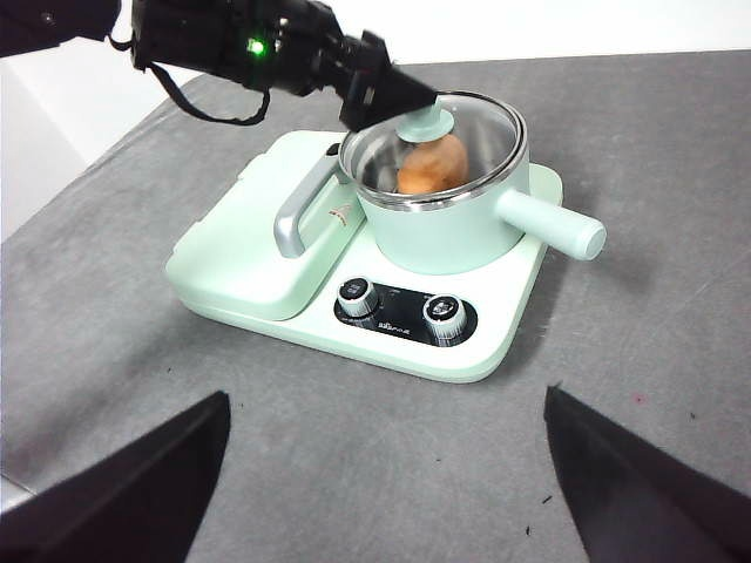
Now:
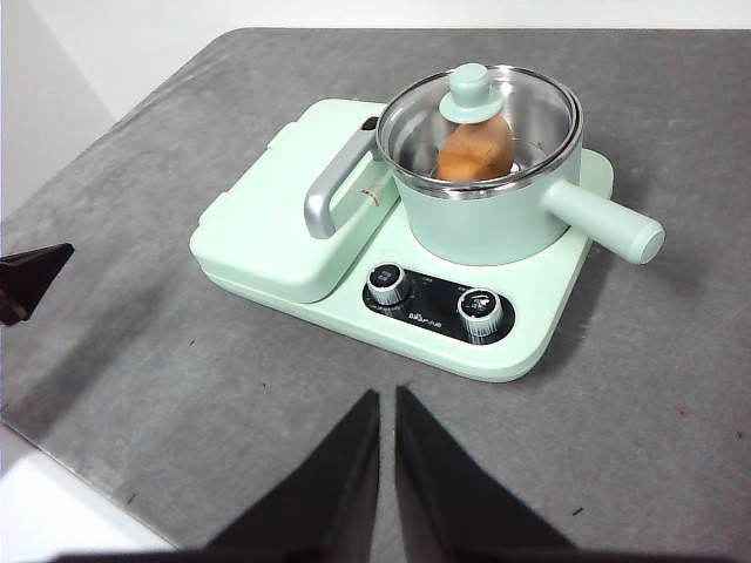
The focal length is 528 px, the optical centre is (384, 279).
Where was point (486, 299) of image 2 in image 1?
[449, 304]
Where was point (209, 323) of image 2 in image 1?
[186, 349]
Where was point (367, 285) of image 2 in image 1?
[338, 299]
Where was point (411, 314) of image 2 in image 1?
[380, 324]
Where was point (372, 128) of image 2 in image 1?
[335, 153]
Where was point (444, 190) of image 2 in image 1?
[405, 203]
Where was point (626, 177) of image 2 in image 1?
[576, 189]
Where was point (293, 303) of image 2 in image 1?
[266, 321]
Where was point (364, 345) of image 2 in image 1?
[338, 359]
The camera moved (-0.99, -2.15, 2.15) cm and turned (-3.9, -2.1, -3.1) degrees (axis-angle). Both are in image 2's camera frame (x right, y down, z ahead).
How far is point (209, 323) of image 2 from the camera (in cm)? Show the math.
Same point in image 1: (186, 349)
Lens distortion: small
With the camera's turn undone = (186, 349) rotated by (3.9, 2.1, 3.1) degrees = (206, 302)
Parallax in y = 302 − 323 = -21 px
Pixels from centre = 302 − 279 = 23 px
Depth = (focal length × move down − pixels from centre × move ahead) / parallax = (528 × (-2.15) − 23 × 2.15) / (-21) = (-1135.2 − 49.45) / (-21) = -1184.65 / (-21) = 56.4 cm
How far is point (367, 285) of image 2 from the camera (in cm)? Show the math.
Same point in image 1: (338, 299)
Lens distortion: small
With the camera's turn undone = (338, 299) rotated by (3.9, 2.1, 3.1) degrees = (357, 261)
Parallax in y = 261 − 285 = -24 px
Pixels from centre = 261 − 279 = -18 px
Depth = (focal length × move down − pixels from centre × move ahead) / parallax = (528 × (-2.15) − (-18) × 2.15) / (-24) = (-1135.2 − (-38.7)) / (-24) = -1096.5 / (-24) = 45.7 cm
